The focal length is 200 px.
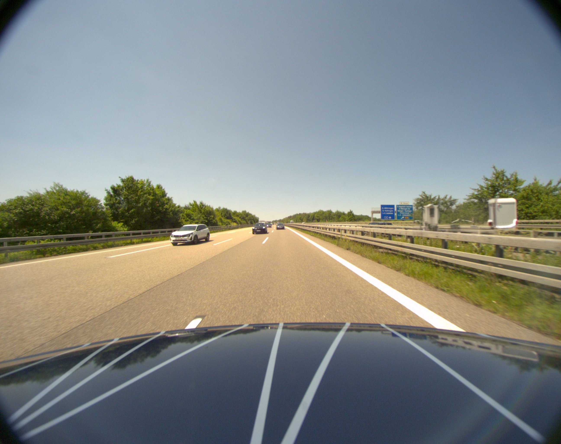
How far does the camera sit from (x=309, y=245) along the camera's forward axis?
1323cm

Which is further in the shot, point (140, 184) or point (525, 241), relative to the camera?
point (140, 184)

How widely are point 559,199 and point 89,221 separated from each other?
3203 cm

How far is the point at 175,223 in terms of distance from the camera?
31351 mm

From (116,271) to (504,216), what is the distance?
793 inches

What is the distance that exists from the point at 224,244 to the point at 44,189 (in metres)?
14.3

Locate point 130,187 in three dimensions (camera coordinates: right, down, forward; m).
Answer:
(-17.33, -4.15, 22.54)

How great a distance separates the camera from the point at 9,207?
1308cm

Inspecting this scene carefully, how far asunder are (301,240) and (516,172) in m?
28.1

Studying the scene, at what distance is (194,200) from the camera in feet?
147

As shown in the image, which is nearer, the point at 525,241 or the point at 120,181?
the point at 525,241

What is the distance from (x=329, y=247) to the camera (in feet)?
39.9

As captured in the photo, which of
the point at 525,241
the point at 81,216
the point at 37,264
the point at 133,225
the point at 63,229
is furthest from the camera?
the point at 133,225

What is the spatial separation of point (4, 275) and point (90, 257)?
3.98 metres

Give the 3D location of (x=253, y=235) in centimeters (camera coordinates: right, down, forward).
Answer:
(-384, 148, 2663)

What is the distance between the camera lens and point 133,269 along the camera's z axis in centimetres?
780

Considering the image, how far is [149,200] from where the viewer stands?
24.4 meters

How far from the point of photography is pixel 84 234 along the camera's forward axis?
15.8m

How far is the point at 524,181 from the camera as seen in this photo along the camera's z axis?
22.4m

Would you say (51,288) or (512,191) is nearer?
(51,288)

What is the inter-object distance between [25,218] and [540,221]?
31.2 meters

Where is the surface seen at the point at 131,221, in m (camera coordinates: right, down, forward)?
(-17.10, -0.32, 22.41)

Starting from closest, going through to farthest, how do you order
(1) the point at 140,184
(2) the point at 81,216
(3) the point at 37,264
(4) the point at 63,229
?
(3) the point at 37,264 < (4) the point at 63,229 < (2) the point at 81,216 < (1) the point at 140,184
